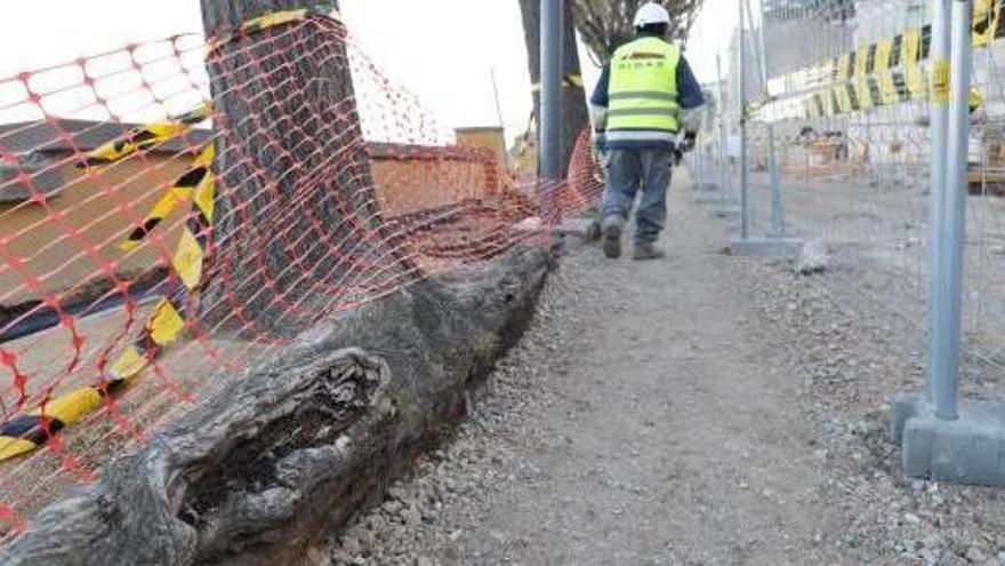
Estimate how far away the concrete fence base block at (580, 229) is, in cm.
638.3
